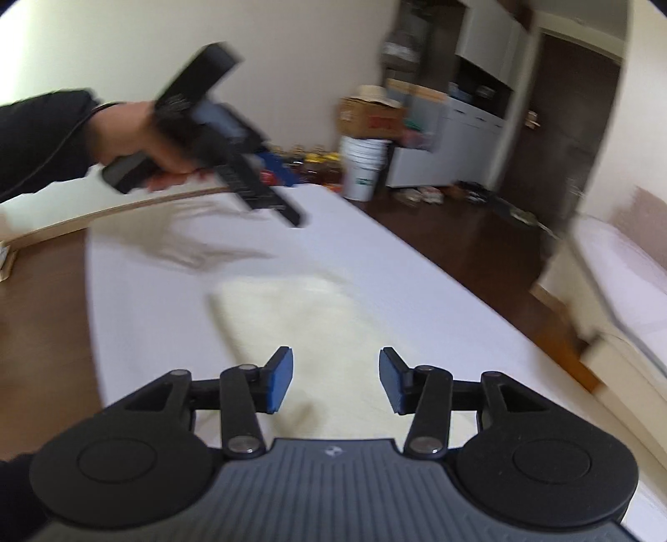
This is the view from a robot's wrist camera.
<question>how far between pixel 402,178 and pixel 382,189
A) 94 centimeters
B) 206 centimeters
C) 43 centimeters
D) 19 centimeters</question>
<answer>D</answer>
<question>Estimate the distance from the camera to pixel 375,372.
A) 24 centimeters
B) 43 centimeters</question>
<answer>A</answer>
<question>What distance is pixel 101,307 from the camera at?
A) 38 centimeters
B) 23 centimeters</question>
<answer>B</answer>
<question>What's the range from the camera to pixel 564,206?
A) 134 centimeters
B) 415 centimeters
C) 236 centimeters</question>
<answer>C</answer>
<question>How far does pixel 553,145 sit from pixel 375,372?
A) 333 centimeters
B) 611 centimeters</question>
<answer>A</answer>
